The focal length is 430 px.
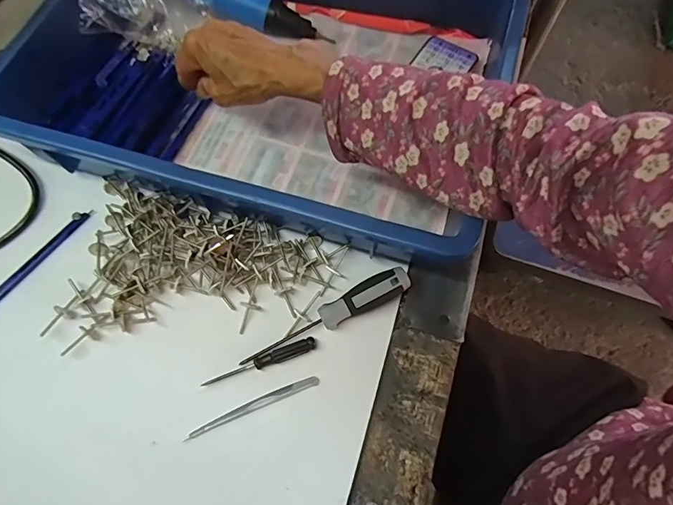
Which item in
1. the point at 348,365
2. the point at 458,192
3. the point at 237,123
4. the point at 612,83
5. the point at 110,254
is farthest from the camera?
the point at 612,83

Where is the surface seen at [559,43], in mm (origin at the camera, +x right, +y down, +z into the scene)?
(740, -696, 1456)

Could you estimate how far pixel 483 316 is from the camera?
1.051 meters

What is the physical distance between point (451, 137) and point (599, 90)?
4.511 feet

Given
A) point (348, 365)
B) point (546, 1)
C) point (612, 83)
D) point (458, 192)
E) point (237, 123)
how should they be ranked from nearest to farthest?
1. point (458, 192)
2. point (348, 365)
3. point (237, 123)
4. point (546, 1)
5. point (612, 83)

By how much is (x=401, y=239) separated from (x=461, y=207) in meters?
0.046

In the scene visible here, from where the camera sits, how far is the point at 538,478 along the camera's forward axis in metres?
0.300

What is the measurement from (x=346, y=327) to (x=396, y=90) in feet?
0.599

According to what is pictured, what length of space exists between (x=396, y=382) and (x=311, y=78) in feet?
0.784

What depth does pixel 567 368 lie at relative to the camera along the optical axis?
1.382 feet

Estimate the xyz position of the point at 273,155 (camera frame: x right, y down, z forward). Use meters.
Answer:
(-0.060, -0.091, 0.405)

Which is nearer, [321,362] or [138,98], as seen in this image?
[321,362]

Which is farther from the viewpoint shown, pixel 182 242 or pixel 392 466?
pixel 182 242

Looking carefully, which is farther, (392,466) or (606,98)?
(606,98)

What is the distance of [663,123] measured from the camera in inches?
7.83

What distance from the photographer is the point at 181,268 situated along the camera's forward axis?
36.4cm

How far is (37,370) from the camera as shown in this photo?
344 mm

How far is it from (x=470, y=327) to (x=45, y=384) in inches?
14.37

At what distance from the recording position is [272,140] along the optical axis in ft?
1.351

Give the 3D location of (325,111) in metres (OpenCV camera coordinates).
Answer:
(-0.008, -0.103, 0.316)

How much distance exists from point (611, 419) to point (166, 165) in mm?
409

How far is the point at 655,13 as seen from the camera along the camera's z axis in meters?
1.541

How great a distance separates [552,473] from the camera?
0.291m
